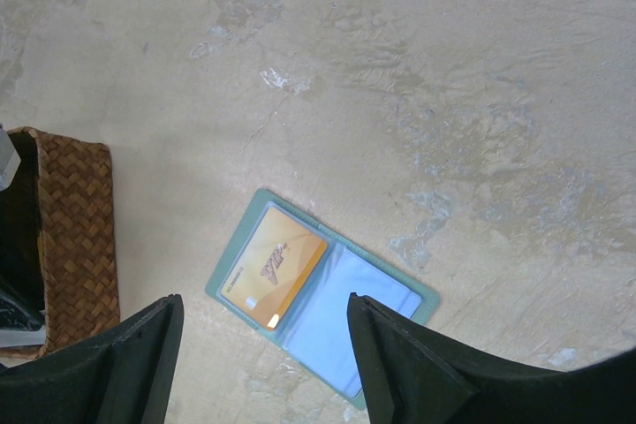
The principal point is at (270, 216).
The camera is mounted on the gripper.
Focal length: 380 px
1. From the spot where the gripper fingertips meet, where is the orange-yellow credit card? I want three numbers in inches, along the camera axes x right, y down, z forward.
(0.5, -0.3, 6.2)
